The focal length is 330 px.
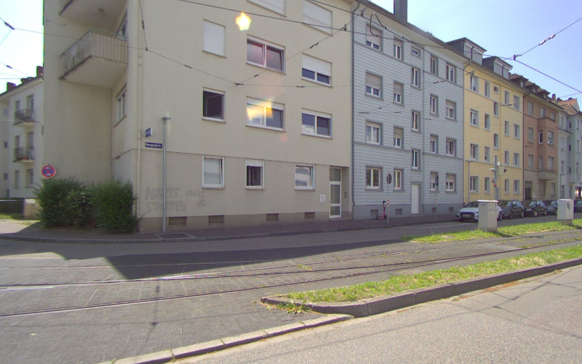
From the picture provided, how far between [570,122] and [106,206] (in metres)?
60.9

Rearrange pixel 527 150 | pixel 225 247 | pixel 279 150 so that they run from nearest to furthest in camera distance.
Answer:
pixel 225 247
pixel 279 150
pixel 527 150

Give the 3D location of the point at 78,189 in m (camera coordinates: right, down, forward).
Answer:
(-8.99, 0.31, 14.23)

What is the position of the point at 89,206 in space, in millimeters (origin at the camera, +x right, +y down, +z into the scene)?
(-8552, 994, 14259)

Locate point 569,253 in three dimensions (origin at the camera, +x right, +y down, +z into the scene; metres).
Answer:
(7.21, 1.78, 8.38)

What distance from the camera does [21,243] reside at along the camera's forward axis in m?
10.3

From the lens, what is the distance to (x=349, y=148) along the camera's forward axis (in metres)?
21.0

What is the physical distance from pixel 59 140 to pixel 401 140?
21016mm

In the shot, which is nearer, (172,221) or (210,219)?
(172,221)

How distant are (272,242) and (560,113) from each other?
56.8 meters

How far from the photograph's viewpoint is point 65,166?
16413 millimetres

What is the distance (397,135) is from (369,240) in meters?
15.4

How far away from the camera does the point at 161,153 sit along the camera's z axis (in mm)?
13956

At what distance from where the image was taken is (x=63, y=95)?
16.5m

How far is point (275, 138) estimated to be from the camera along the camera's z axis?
17624 millimetres

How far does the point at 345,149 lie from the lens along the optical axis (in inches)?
819

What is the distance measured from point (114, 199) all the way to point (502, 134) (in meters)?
37.7

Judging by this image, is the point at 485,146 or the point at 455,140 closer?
the point at 455,140

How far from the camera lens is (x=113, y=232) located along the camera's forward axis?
1270 cm

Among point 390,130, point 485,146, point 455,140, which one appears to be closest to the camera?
point 390,130

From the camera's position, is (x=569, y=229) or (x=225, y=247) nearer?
(x=225, y=247)

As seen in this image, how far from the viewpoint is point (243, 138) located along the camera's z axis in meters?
16.5

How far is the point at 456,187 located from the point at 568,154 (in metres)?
33.2
